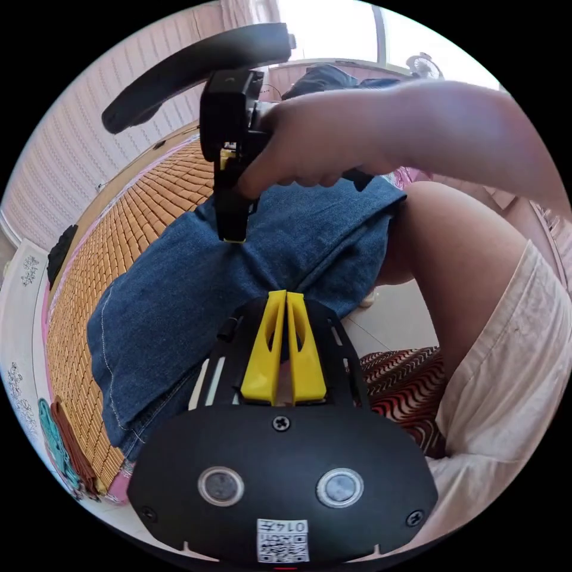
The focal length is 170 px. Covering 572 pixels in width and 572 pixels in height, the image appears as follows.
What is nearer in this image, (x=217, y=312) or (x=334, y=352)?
(x=334, y=352)

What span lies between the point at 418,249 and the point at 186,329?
1.172ft

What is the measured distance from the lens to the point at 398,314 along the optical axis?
0.703m

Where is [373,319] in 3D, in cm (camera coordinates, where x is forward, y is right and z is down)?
(71.1, 40.2, 12.6)

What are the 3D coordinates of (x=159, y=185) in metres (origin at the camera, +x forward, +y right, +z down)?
(0.399, -0.437, -0.363)

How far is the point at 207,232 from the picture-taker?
225mm

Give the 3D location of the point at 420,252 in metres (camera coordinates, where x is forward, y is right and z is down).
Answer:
(0.216, 0.216, -0.064)

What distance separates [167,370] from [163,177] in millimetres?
659

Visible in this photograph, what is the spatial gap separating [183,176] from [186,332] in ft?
1.655

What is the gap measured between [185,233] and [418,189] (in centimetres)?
41.8

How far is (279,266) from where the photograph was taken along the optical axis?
185 mm

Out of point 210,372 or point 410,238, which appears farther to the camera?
point 410,238

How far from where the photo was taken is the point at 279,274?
0.598ft

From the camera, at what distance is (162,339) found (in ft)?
0.561

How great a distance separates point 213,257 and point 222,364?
0.169 metres

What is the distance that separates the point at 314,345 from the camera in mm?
81

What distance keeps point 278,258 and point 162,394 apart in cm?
22.1

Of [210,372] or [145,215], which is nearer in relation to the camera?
[210,372]

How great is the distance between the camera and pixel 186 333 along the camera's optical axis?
0.565 feet

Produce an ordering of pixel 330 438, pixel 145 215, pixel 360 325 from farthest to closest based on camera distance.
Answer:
1. pixel 360 325
2. pixel 145 215
3. pixel 330 438

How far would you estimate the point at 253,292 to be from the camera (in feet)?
0.587

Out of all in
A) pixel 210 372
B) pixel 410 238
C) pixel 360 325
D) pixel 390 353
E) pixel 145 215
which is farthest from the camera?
pixel 360 325

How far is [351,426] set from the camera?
0.043 m
